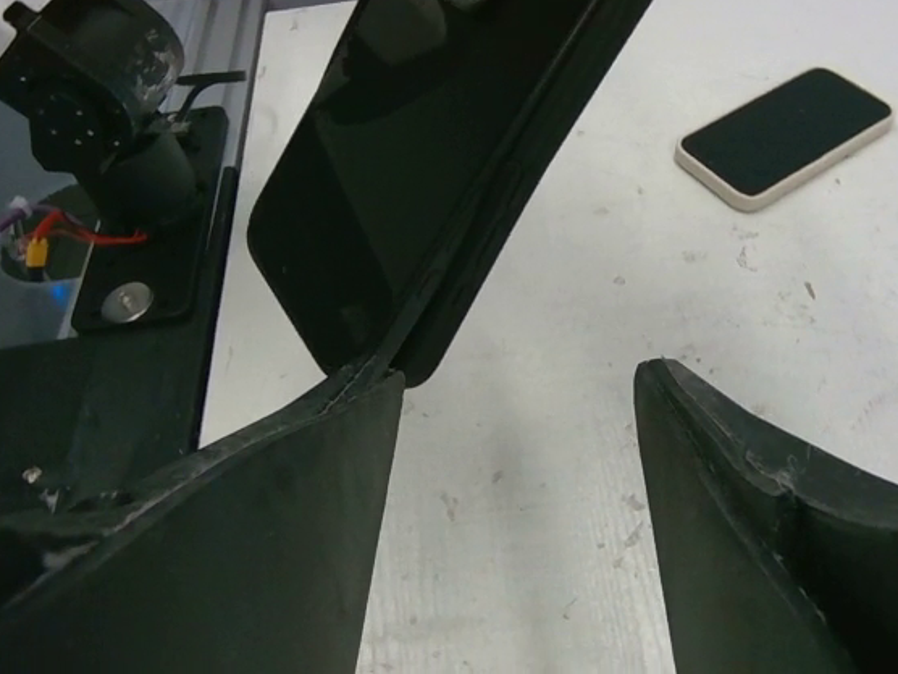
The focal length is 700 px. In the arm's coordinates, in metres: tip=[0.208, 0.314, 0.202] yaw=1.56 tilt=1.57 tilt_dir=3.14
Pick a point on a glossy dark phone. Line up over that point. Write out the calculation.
Glossy dark phone: pixel (456, 88)
Going straight down, the gripper lands at: (545, 622)
Gap right in the picture ~ -0.011 m
Gap up in the picture ~ 0.048 m
Picture right, in the arm's axes = (cos(yaw), sin(yaw)) = (cos(1.56), sin(1.56)) = (0.011, 1.000)
Picture up, in the arm's axes = (-sin(yaw), cos(yaw)) = (-1.000, 0.011)
Move = gap right * picture right + gap up * picture up = -0.011 * (0.011, 1.000) + 0.048 * (-1.000, 0.011) = (-0.048, -0.010) m
Goal = tip + move = (0.208, 0.314) + (-0.048, -0.010) = (0.160, 0.304) m
Length of the move = sqrt((-0.048)**2 + (-0.010)**2) = 0.049 m
Already lined up (within 0.02 m)? 0.049 >= 0.02, so no
